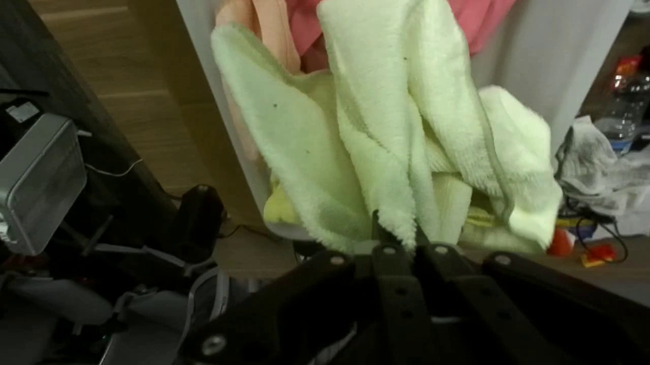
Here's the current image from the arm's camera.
the point at <236, 257> depth: 120 centimeters
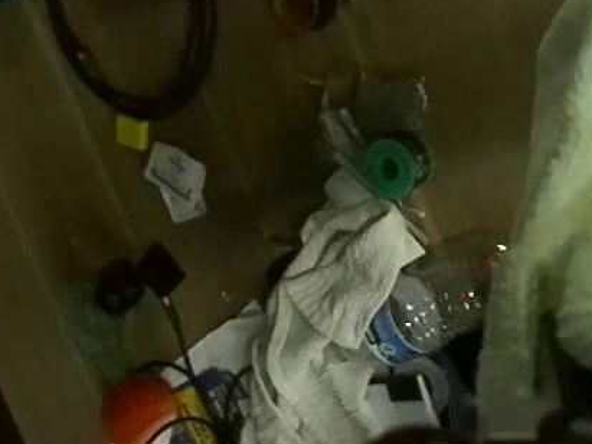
the point at <97, 116> depth: 107 centimeters
